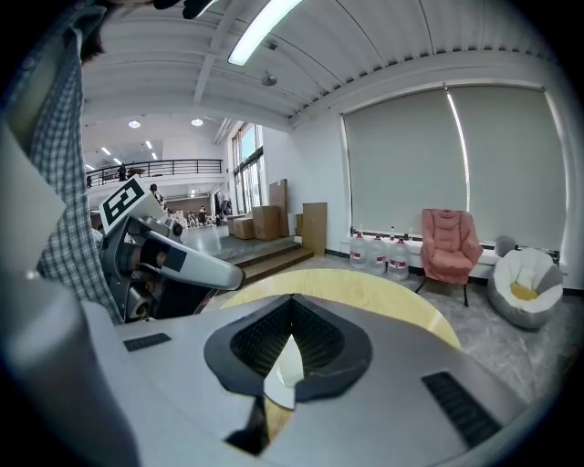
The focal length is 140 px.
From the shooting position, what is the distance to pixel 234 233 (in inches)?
128.39

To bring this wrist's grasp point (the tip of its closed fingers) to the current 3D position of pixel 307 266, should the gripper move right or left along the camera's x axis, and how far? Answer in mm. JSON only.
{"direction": "right", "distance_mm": 249}

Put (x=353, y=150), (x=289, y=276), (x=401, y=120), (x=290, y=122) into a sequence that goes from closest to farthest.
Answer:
(x=289, y=276), (x=401, y=120), (x=353, y=150), (x=290, y=122)

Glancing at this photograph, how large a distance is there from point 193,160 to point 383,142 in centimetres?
786.3

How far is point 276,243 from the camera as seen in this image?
2.719 meters

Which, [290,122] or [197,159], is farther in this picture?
[197,159]

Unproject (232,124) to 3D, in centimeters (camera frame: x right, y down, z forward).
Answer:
(-259.1, -454.0, 484.8)

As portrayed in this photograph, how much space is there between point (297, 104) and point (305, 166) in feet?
3.973

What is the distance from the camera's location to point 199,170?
5985 mm

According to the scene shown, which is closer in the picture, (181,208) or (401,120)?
(401,120)

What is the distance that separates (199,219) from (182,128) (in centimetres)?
457.2

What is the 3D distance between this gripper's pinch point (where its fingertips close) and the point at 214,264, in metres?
0.069

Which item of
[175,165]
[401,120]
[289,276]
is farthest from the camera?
[175,165]

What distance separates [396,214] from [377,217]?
286 millimetres

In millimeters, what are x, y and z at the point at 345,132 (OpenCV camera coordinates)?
(912, -1667, 2009)

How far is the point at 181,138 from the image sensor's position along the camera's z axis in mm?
5006

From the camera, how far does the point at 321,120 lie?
2120 mm

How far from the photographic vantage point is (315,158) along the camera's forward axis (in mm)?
2397

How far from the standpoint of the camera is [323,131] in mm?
2148

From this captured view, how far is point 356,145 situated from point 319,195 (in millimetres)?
1062

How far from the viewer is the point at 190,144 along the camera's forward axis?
541.4cm

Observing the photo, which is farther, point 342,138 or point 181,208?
point 181,208

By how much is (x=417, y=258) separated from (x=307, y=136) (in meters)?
2.736

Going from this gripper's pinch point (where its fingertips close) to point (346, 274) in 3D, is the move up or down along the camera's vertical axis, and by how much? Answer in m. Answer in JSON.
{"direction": "down", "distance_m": 0.111}

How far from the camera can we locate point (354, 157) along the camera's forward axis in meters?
1.991

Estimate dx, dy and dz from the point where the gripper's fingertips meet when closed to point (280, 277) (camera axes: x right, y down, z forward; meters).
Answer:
(-0.035, 0.121, 0.377)

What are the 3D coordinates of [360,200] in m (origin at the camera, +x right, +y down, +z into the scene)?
(1.097, -0.471, 2.057)
